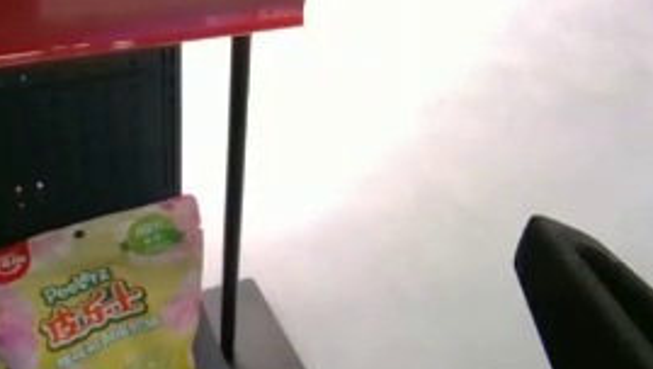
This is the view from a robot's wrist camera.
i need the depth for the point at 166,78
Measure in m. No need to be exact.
0.8 m

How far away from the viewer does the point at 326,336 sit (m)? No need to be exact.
1.5 m

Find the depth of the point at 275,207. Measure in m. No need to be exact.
1.7 m

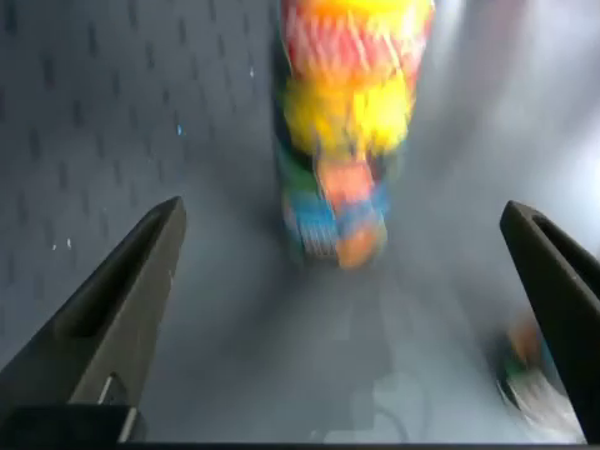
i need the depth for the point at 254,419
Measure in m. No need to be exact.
0.2 m

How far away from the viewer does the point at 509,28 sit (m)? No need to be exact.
0.3 m

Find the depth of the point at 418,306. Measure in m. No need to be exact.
0.2 m

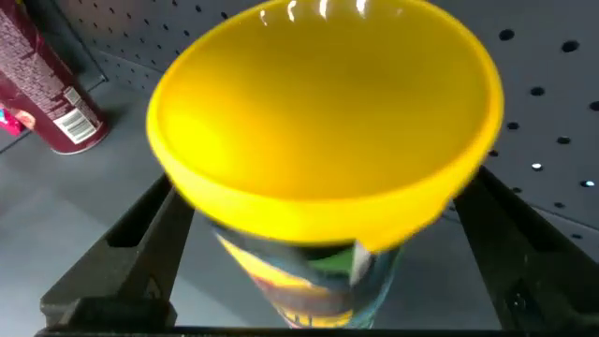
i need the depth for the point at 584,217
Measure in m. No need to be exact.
0.2 m

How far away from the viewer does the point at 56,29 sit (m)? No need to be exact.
0.4 m

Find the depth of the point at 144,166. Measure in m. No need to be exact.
0.3 m

